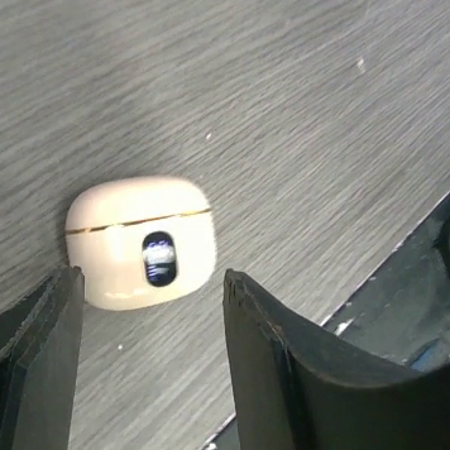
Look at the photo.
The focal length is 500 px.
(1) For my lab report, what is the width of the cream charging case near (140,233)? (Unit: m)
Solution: The cream charging case near (140,233): about 0.051 m.
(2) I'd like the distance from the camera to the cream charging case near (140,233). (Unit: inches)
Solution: Depth: 6.4 in.
